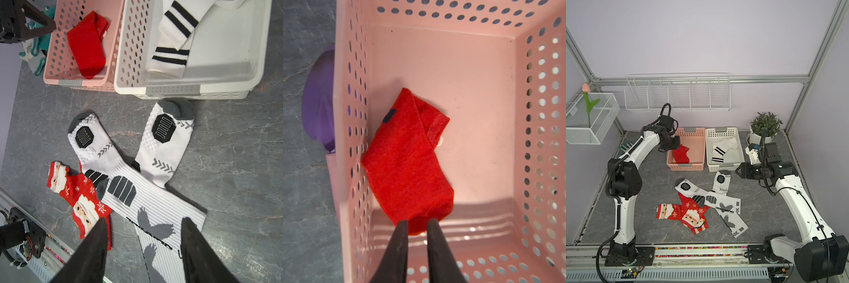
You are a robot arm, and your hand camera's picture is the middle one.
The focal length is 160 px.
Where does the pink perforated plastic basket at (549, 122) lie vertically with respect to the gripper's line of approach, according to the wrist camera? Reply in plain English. In the tool frame, the up-or-down offset from the tool line to the pink perforated plastic basket at (549, 122) is 1.0 in up.
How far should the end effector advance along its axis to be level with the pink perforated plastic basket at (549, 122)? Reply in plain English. The approach depth from the fingertips to the pink perforated plastic basket at (549, 122) is about 3.9 in.
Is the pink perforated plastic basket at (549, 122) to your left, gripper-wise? no
